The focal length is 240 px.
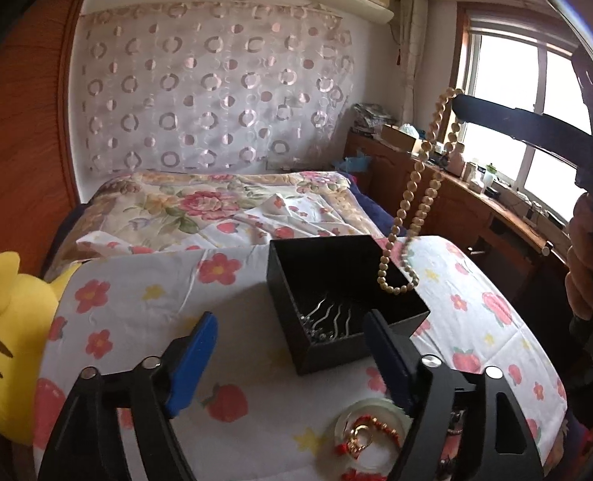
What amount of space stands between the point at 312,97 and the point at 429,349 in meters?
2.065

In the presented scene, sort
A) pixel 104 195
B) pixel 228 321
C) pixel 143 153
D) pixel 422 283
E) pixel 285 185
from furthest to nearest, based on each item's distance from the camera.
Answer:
pixel 143 153
pixel 285 185
pixel 104 195
pixel 422 283
pixel 228 321

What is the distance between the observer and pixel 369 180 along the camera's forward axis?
1.898 metres

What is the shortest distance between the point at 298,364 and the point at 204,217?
79.0cm

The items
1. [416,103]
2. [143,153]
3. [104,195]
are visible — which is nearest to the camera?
[104,195]

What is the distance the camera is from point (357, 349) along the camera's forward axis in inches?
7.19

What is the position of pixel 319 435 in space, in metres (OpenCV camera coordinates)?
(0.019, 0.153, 0.141)

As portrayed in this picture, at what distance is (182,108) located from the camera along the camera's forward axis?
1490 mm

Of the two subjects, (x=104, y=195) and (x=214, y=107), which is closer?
(x=104, y=195)

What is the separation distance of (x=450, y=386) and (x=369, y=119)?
2.253m

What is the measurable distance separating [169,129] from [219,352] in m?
1.909

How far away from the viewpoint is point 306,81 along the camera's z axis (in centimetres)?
168.3

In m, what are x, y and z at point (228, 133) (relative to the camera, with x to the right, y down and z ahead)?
(-0.547, -0.883, 1.759)

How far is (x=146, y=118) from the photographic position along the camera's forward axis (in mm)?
1410

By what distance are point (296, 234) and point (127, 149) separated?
1.682 m

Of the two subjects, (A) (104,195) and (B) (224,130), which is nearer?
(A) (104,195)

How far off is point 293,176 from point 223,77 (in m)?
1.059

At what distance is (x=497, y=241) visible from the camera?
96.9cm

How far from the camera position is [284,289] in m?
0.205

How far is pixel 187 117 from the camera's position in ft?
5.098

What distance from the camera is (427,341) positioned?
0.762 ft

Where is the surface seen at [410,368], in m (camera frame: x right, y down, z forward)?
(0.038, 0.042, 0.065)
